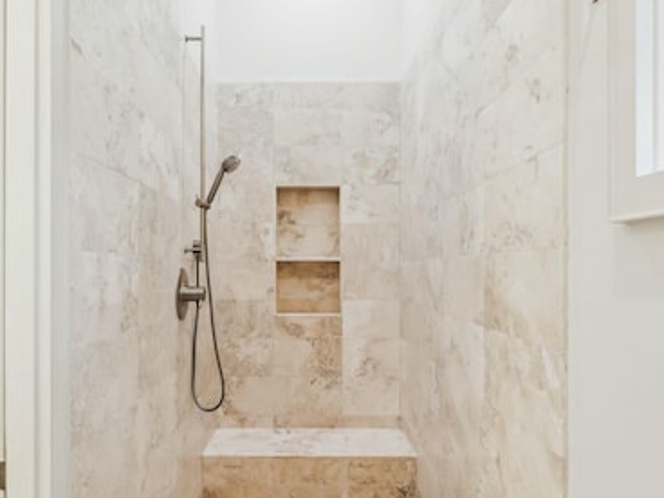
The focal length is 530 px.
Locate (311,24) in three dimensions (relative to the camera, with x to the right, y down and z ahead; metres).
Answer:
(-0.13, -1.30, 3.11)

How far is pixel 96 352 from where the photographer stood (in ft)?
3.93

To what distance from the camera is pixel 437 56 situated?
7.14ft

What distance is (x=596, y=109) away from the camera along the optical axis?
981 mm

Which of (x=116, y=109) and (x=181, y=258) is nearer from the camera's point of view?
(x=116, y=109)

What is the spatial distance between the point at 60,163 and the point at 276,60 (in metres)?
2.26

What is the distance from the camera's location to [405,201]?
2930 mm

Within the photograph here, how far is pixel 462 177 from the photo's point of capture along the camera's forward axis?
70.9 inches

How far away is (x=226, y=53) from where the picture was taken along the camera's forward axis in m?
3.07

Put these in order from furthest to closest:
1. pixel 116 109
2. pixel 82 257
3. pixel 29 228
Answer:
pixel 116 109 > pixel 82 257 > pixel 29 228

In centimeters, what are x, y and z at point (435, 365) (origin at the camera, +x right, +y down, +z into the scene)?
(42, 48, 214)

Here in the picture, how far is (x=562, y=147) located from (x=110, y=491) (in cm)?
130

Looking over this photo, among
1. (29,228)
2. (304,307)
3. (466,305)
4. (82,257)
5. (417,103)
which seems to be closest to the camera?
(29,228)

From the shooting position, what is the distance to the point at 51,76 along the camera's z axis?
0.99 m

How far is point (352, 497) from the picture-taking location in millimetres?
2478

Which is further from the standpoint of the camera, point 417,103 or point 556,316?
point 417,103

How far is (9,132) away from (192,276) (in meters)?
1.40

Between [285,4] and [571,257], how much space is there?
261cm

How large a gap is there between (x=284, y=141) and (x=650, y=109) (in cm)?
234

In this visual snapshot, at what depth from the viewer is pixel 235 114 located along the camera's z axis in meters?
3.02

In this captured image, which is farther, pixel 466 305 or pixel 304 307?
pixel 304 307

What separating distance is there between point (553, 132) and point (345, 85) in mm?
2098

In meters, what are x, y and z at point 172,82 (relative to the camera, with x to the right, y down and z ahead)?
(-0.60, -0.62, 1.97)
